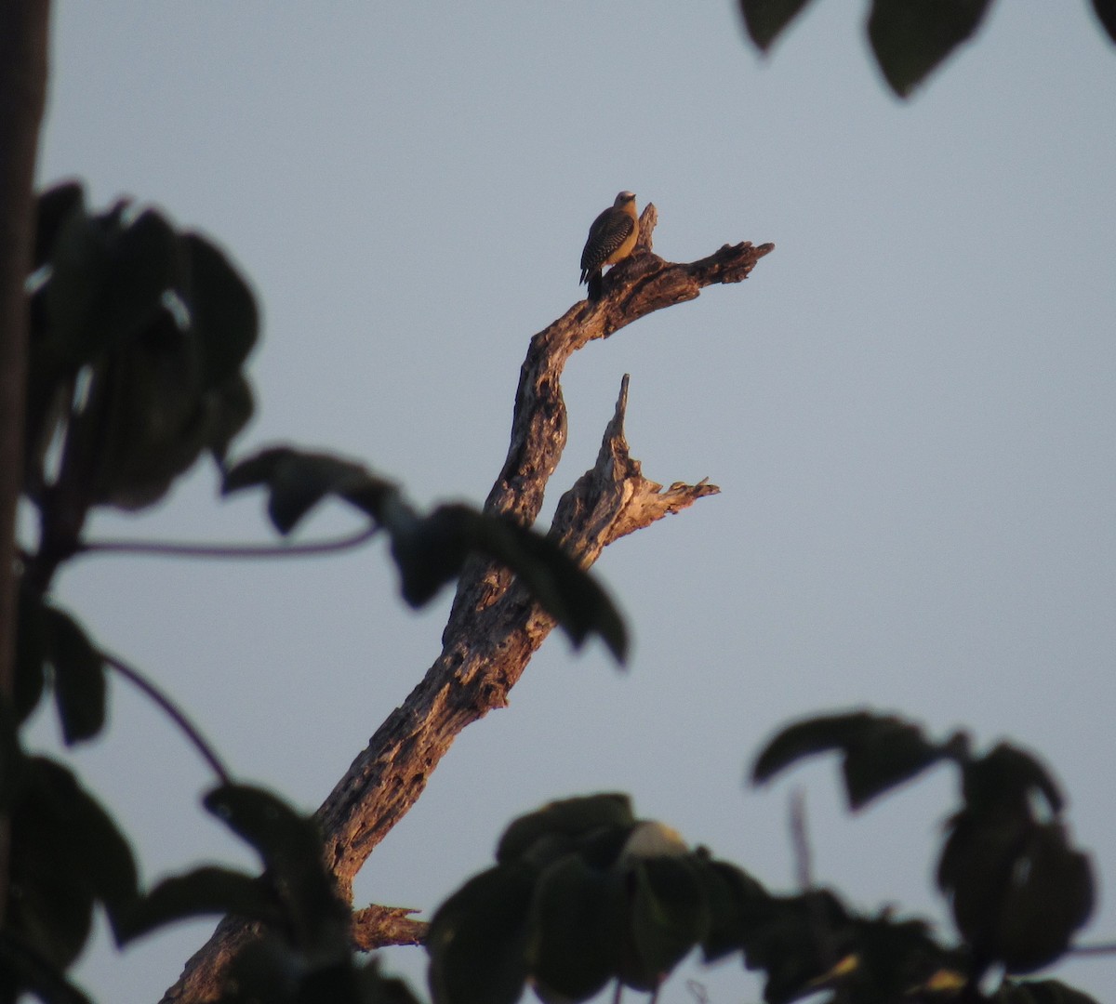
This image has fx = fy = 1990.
Operator: Looking at this picture, how long is the twig near (228, 548)? Tell me briefly.
Robot: Taking its longest dimension, the twig near (228, 548) measures about 0.25 metres.
Operator: Give me the width of the twig near (228, 548), please. Tell me briefly.
Robot: The estimated width of the twig near (228, 548) is 0.01 metres.
Operator: How long would the leaf cluster near (434, 536) be if I held it up to a ruler? Tell me briefly.
Robot: The length of the leaf cluster near (434, 536) is about 0.34 metres.
Operator: So how far away from us is the leaf cluster near (434, 536) in this picture? Tell me briefly.
Robot: Measured from the camera, the leaf cluster near (434, 536) is 1.62 metres away.
